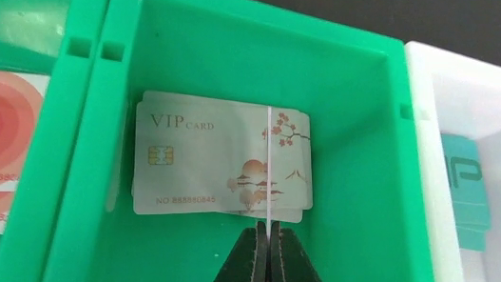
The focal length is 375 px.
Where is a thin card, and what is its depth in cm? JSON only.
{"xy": [269, 163], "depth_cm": 19.0}
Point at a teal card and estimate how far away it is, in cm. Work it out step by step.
Location: (463, 181)
Opposite edges: (458, 136), (470, 203)
Apparent size = √((470 - 458)² + (203 - 136)²) = 68 px
Actual size ≈ 4.2 cm
Distance from the camera = focal length × actual size / apparent size = 375 × 4.2 / 68 = 23.2 cm
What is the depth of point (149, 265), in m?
0.16
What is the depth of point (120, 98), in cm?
11.2
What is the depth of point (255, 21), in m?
0.14
